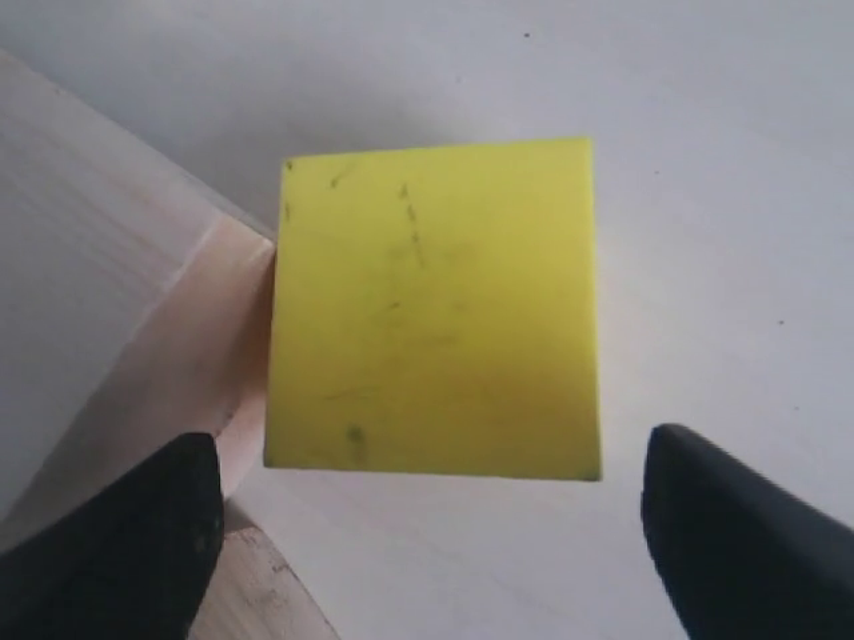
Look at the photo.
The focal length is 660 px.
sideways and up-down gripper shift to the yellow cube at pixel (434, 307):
0.00 m right; 0.03 m up
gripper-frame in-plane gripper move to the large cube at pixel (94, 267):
0.06 m left; 0.04 m up
